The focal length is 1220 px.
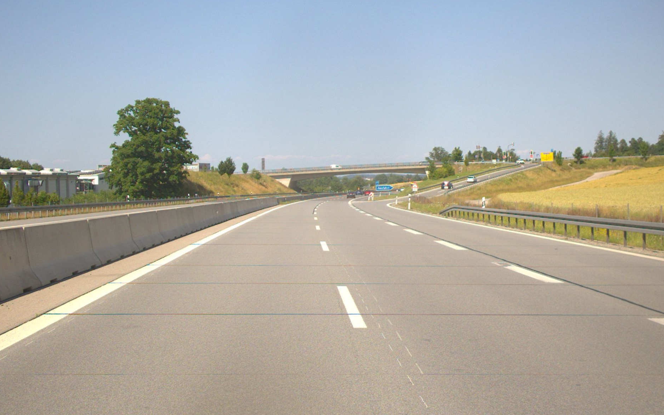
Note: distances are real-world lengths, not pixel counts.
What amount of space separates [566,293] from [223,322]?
654cm

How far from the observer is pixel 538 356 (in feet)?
37.2

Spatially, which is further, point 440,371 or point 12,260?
point 12,260

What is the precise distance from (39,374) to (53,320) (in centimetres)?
425

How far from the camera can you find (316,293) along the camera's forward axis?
18.1 m

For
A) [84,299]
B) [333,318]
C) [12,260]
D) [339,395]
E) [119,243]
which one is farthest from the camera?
[119,243]

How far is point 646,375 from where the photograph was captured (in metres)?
10.3

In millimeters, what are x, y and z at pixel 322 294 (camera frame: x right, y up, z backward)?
(-148, -1274, -17834)

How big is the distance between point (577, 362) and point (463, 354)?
45.7 inches

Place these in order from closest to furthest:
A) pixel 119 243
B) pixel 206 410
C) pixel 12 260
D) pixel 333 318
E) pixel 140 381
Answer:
pixel 206 410
pixel 140 381
pixel 333 318
pixel 12 260
pixel 119 243

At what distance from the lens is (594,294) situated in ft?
60.1

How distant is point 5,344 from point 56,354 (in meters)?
0.94

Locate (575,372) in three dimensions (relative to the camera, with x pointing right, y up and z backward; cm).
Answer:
(206, -139, -1030)

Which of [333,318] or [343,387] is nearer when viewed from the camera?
[343,387]

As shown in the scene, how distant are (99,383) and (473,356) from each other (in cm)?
363

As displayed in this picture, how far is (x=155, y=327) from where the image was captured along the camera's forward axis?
13.5 meters

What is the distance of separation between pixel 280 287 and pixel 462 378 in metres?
9.22

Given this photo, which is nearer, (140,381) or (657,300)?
(140,381)

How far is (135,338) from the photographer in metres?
12.5

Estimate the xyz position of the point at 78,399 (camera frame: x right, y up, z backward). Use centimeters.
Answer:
(-185, -139, -891)

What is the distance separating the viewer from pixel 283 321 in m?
14.2

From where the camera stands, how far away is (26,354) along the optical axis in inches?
443

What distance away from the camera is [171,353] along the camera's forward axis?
37.6 feet
